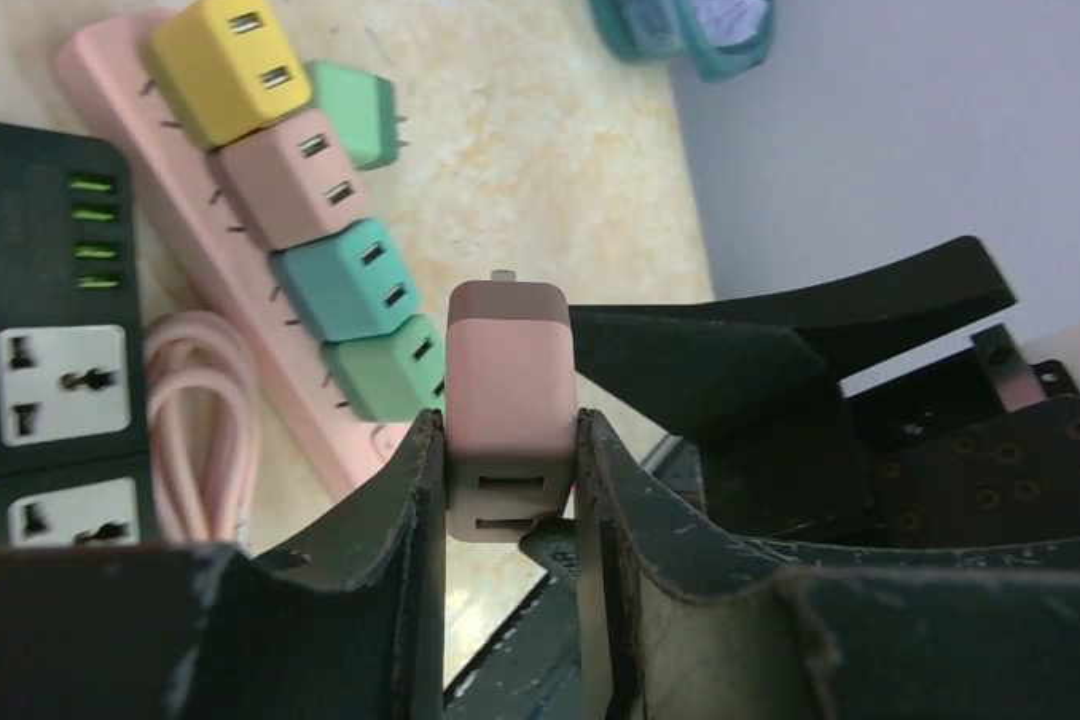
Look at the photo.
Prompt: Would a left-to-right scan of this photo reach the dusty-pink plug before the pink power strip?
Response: no

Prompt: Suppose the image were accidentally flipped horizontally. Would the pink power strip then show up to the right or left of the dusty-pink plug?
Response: right

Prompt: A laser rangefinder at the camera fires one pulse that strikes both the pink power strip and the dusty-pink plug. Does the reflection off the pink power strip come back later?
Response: yes

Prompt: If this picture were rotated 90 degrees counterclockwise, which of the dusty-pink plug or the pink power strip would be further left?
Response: the pink power strip

